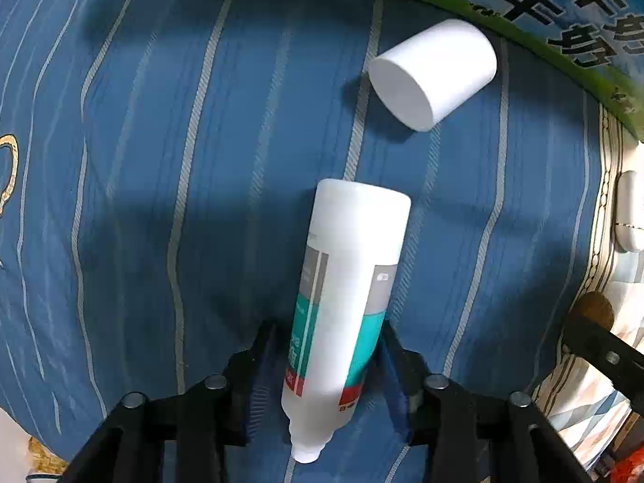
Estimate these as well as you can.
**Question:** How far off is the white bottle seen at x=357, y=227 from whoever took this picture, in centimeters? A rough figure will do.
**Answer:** Approximately 8 centimeters.

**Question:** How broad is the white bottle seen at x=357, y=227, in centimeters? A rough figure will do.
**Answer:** Just about 3 centimeters.

